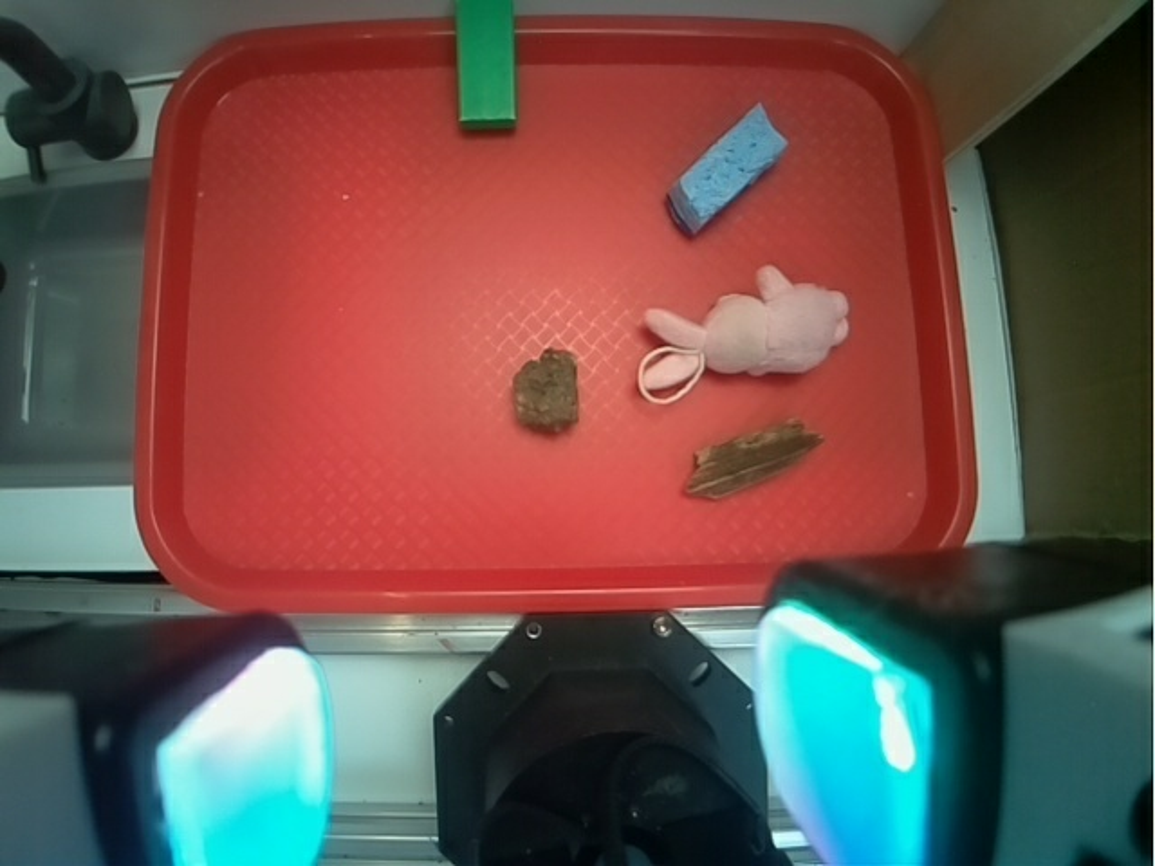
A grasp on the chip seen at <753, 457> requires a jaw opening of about 2.6 cm.
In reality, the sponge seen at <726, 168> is 2.7 cm wide.
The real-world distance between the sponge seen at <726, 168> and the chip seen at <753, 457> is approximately 13.8 cm.
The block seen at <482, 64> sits 28.6 cm from the camera.
